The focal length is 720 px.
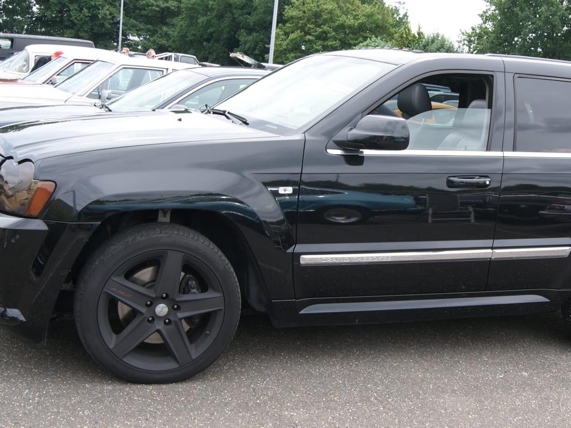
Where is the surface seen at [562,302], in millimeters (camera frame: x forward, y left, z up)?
(4261, -1678, -540)

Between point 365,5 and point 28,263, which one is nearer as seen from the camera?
point 28,263

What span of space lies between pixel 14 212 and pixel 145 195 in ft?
1.90

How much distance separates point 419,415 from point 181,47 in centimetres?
7156

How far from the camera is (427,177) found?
3.75m

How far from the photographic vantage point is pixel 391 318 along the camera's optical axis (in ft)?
12.8

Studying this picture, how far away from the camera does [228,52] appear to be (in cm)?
6982

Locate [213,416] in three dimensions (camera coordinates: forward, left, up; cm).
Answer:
(327, 32, -91)

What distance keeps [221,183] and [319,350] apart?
1.30 m

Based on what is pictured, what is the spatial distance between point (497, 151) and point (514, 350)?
130 centimetres

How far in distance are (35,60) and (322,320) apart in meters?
11.3

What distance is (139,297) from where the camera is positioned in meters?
3.41

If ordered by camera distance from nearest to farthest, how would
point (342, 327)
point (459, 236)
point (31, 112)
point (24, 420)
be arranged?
point (24, 420)
point (459, 236)
point (342, 327)
point (31, 112)

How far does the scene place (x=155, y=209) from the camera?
3.43 meters

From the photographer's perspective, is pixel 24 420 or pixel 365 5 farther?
pixel 365 5

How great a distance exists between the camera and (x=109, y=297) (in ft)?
11.1

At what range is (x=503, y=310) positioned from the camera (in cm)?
413

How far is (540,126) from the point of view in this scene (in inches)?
161

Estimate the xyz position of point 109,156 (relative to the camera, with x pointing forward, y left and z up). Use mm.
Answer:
(3316, 798, 264)

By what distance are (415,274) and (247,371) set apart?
1033 mm

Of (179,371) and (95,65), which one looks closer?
(179,371)

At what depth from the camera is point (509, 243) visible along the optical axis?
3.95 m

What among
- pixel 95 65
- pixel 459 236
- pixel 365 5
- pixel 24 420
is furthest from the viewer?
pixel 365 5
